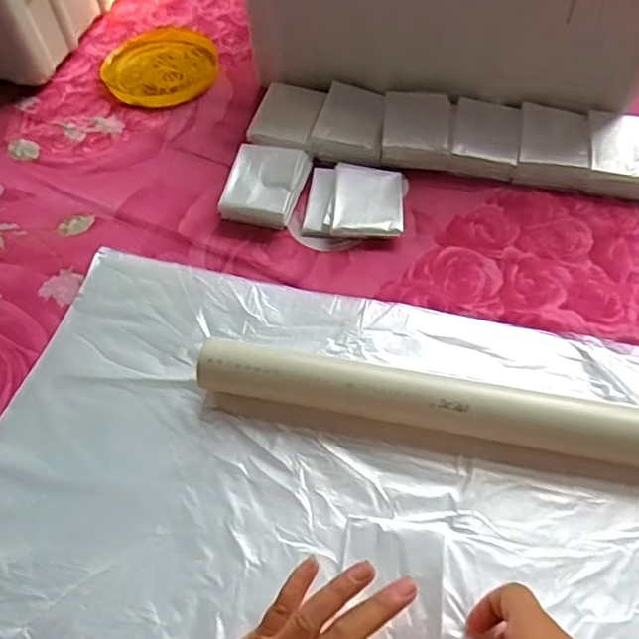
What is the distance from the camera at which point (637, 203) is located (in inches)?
20.94

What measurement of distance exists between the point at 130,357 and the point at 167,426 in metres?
0.07

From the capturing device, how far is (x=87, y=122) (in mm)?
635

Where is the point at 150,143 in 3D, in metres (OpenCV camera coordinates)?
(-0.178, -0.185, 0.613)

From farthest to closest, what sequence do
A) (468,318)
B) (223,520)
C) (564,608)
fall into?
(468,318)
(223,520)
(564,608)

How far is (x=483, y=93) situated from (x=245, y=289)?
319mm

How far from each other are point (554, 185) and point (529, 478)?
0.29 meters

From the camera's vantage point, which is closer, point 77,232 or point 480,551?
point 480,551

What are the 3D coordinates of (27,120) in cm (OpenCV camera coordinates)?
(-32.1, -21.8, 63.8)

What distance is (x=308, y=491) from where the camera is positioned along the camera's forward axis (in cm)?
40.3

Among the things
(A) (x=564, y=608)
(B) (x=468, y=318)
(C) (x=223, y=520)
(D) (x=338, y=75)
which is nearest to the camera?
(A) (x=564, y=608)

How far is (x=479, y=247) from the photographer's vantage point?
0.51 meters

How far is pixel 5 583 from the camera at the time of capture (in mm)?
379

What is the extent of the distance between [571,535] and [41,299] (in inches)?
17.89

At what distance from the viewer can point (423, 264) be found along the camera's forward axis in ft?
1.66

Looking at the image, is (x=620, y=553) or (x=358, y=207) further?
(x=358, y=207)

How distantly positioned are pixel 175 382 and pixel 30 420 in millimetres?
111

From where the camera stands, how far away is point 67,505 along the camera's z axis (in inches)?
16.05

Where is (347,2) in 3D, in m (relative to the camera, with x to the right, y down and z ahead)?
(0.026, -0.290, 0.533)

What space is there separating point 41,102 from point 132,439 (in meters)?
0.43

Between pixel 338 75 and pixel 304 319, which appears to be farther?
pixel 338 75

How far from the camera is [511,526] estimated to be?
381 millimetres

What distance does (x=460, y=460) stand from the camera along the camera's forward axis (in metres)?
0.41
